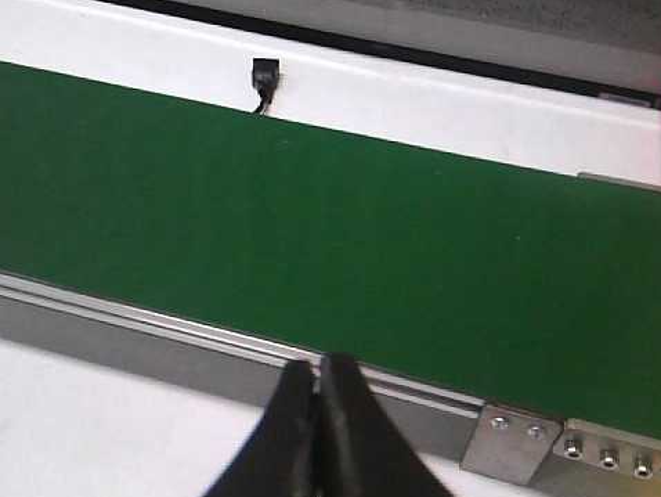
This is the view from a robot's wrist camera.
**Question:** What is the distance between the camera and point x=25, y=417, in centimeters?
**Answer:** ~36.0cm

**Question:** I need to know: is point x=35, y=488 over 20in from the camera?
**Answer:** no

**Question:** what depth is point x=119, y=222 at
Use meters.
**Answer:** ~0.353m

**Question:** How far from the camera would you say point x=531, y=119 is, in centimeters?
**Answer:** ~51.8cm

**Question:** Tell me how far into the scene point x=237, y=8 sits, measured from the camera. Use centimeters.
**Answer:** ~57.5cm

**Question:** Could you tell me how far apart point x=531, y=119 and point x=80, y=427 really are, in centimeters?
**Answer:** ~37.6cm

